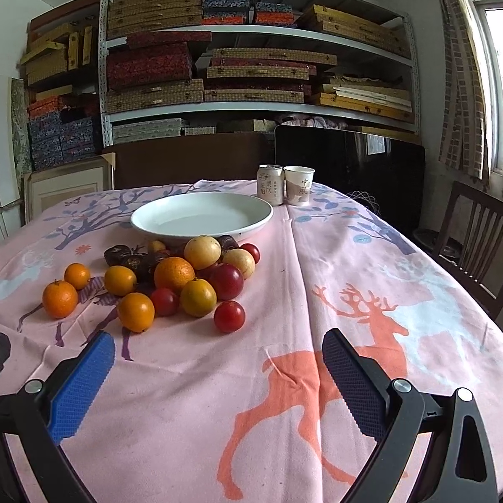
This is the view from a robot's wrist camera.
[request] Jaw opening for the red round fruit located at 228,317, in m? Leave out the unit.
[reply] 0.030
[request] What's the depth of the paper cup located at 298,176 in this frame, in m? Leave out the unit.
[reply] 0.533
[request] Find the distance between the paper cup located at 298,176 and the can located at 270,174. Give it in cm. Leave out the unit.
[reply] 6.2
